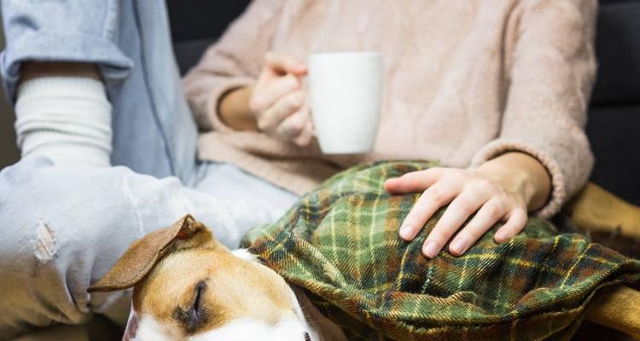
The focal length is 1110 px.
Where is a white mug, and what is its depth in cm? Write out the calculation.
Pixel: (346, 100)
Edges: (346, 52), (346, 153)
Size in the image = 153 - 52 = 101 px
True size ≈ 11.0 cm
Depth = focal length * true size / size in the image = 1110 * 11.0 / 101 = 120.9 cm
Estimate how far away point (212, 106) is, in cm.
151.4
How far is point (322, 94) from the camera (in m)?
1.198
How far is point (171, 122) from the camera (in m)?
1.391
